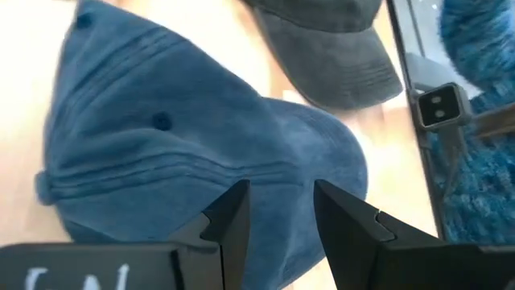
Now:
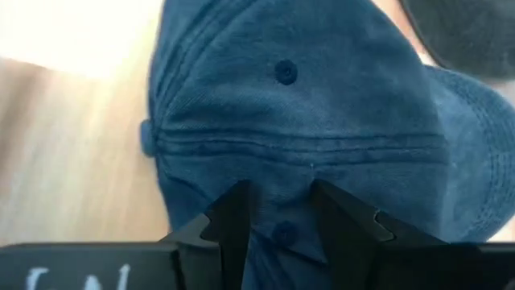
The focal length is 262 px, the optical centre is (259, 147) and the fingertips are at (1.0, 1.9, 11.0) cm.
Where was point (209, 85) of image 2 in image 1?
[93, 135]
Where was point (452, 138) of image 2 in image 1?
[306, 162]
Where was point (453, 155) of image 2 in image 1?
[305, 175]
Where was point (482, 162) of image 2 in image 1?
[328, 177]
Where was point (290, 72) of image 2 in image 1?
[165, 121]
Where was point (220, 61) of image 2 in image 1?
[101, 116]
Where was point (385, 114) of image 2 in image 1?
[247, 154]
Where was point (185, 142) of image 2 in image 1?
[79, 185]
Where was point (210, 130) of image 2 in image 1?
[101, 170]
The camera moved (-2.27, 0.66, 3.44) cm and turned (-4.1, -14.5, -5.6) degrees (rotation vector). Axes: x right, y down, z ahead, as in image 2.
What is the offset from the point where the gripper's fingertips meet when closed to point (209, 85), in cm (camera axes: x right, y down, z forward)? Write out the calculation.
Same point in image 1: (93, 135)
Lens distortion: small
Corrected for the turn = (93, 135) rotated by (4.1, 14.5, 5.6) degrees = (176, 107)
Shift in x = 176 - 209 = -33 px
Pixels from centre = 176 - 259 = -83 px
Depth = (focal length * move right - pixels from centre * move ahead) / shift = (262 * (-2.27) - (-83) * 3.44) / (-33) = (-594.74 - (-285.52)) / (-33) = -309.22 / (-33) = 9.4 cm
Right of the camera = (x - centre x) * depth / focal length = (209 - 259) * 9.4 / 262 = -1.8 cm
Down from the camera = (y - centre y) * depth / focal length = (85 - 147) * 9.4 / 262 = -2.2 cm
Offset = (right, down, depth) - fingertips = (-1.8, -2.2, 9.4) - (1.0, 1.9, 11.0) = (-2.8, -4.1, -1.6) cm
Between the fingers? no
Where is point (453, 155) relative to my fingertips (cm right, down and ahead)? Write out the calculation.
Same point in image 1: (305, 175)
Lens distortion: small
Corrected for the turn = (305, 175) rotated by (4.1, 14.5, 5.6) degrees = (375, 166)
Shift in x = 375 - 453 = -78 px
Pixels from centre = 375 - 259 = 116 px
Depth = (focal length * move right - pixels from centre * move ahead) / shift = (262 * (-2.27) - 116 * 3.44) / (-78) = (-594.74 - 399.04) / (-78) = -993.78 / (-78) = 12.7 cm
Right of the camera = (x - centre x) * depth / focal length = (453 - 259) * 12.7 / 262 = 9.4 cm
Down from the camera = (y - centre y) * depth / focal length = (155 - 147) * 12.7 / 262 = 0.4 cm
Offset = (right, down, depth) - fingertips = (9.4, 0.4, 12.7) - (1.0, 1.9, 11.0) = (8.4, -1.5, 1.7) cm
Between the fingers? no
